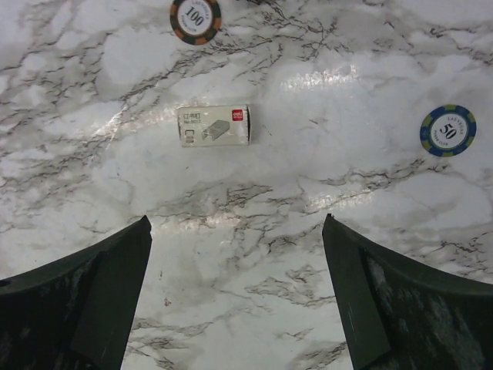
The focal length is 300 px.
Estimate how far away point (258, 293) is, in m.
0.282
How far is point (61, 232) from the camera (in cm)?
28.8
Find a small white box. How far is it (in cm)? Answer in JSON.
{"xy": [219, 125], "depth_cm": 23.4}
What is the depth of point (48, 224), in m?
0.288
